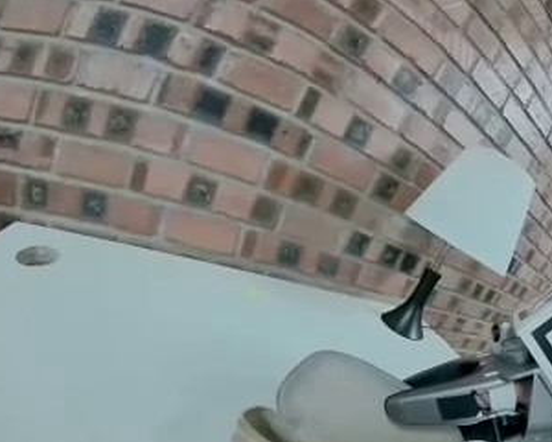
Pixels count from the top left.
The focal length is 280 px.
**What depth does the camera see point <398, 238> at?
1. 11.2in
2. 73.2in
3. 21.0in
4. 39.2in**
3.

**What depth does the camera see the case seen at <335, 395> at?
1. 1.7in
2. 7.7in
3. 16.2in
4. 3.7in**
2.

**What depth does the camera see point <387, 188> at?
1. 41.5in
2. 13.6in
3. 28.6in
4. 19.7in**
4.

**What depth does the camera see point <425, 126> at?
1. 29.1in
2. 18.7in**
2.

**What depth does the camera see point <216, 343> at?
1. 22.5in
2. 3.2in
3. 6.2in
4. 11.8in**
4.

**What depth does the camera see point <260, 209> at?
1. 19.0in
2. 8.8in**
1.

